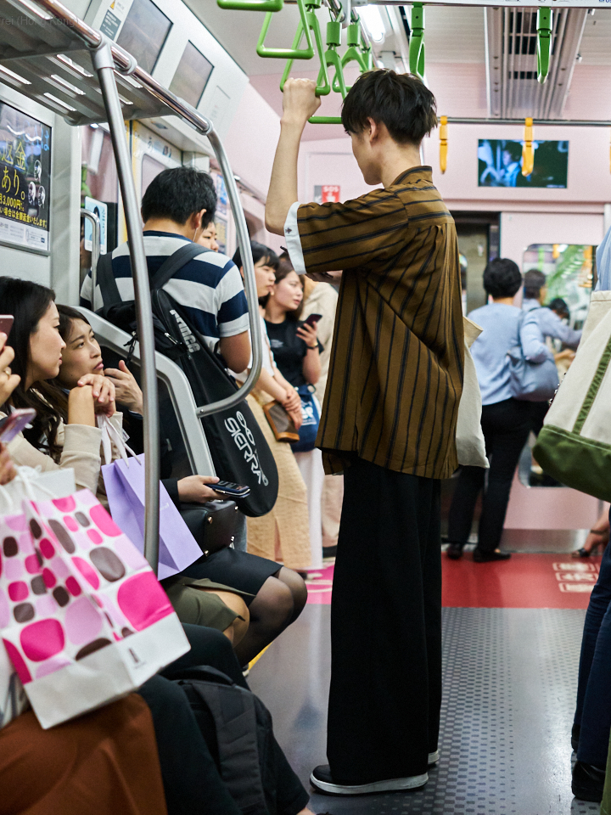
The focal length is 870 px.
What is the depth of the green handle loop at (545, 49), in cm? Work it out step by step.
Endpoints: (544, 6), (544, 82)
Actual span ~ 24.0 cm
Span in pixels = 82 - 6 = 76 px
Depth = focal length * actual span / span in pixels = 870 * 24.0 / 76 = 274.7 cm
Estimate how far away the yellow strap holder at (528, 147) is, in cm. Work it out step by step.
Endpoints: (528, 116), (527, 177)
Actual span ~ 29.8 cm
Span in pixels = sqrt((528 - 527)**2 + (177 - 116)**2) = 61 px
Depth = focal length * actual span / span in pixels = 870 * 29.8 / 61 = 425.0 cm
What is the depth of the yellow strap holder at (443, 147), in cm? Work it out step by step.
Endpoints: (443, 115), (443, 173)
Actual span ~ 29.3 cm
Span in pixels = 173 - 115 = 58 px
Depth = focal length * actual span / span in pixels = 870 * 29.3 / 58 = 439.5 cm
